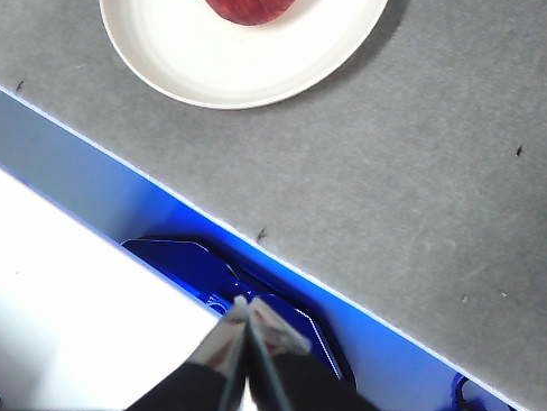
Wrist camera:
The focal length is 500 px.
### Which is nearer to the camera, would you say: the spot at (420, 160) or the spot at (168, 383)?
spot at (168, 383)

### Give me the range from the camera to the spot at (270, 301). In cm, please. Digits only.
96.9

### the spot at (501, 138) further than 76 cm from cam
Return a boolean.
false

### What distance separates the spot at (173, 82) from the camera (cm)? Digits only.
34.8

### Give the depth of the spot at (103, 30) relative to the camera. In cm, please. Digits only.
37.7

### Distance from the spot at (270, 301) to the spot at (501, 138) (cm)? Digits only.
70.4

